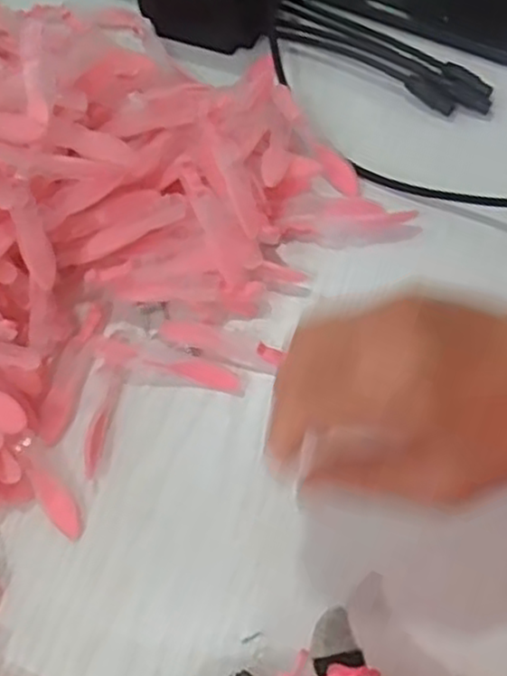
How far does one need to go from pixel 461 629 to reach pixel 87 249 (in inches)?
10.31

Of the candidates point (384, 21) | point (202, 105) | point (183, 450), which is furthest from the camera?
point (384, 21)

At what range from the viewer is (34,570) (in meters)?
0.35

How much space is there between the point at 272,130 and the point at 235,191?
59mm

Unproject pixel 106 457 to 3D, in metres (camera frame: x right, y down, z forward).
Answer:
(-0.073, 0.060, 0.364)

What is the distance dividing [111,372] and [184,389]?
40mm

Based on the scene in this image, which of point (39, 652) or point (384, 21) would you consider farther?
point (384, 21)

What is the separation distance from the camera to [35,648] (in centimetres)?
33.2

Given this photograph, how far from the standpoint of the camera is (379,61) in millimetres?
445

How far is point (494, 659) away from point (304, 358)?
16.0cm

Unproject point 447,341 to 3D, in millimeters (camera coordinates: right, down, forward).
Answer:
(71, 1, 258)

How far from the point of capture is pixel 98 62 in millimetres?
433

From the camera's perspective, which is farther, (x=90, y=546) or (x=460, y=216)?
(x=460, y=216)

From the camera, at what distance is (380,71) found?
44.4 cm

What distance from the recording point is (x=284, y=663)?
31.4cm

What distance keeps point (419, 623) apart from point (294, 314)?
16.4cm

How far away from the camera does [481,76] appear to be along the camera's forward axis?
0.43 m

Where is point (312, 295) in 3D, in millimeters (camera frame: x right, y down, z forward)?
(32, -23, 392)

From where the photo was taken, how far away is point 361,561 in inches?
12.98

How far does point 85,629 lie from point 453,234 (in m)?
0.28

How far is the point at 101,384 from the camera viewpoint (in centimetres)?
37.8

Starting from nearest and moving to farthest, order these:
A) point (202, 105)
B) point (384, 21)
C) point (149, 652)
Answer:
point (149, 652) → point (202, 105) → point (384, 21)
